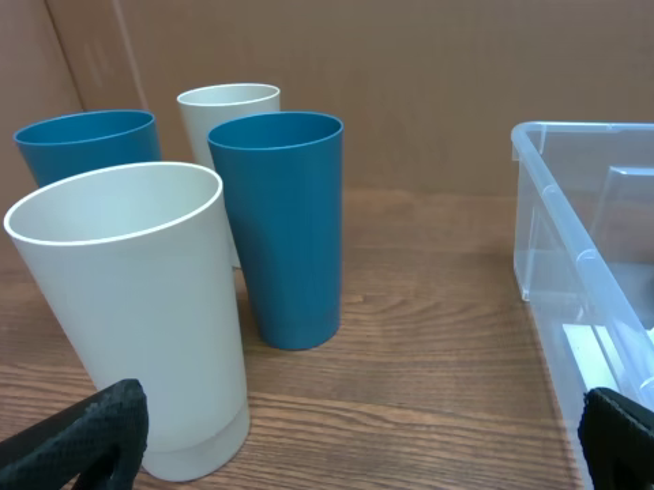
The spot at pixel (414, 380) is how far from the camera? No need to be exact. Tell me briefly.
314 mm from the camera.
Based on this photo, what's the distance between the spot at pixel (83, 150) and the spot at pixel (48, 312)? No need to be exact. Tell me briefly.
About 197 mm, straight-line.
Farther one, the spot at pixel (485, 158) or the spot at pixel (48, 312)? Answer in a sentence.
The spot at pixel (485, 158) sits farther back.
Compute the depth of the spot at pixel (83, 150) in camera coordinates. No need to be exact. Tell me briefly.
300 mm, roughly.
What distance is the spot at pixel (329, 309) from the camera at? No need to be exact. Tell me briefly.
343 mm from the camera.
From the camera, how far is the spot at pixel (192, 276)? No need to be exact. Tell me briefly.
Roughly 202 mm from the viewpoint.
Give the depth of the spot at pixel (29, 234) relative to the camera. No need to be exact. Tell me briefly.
Estimated at 208 mm.
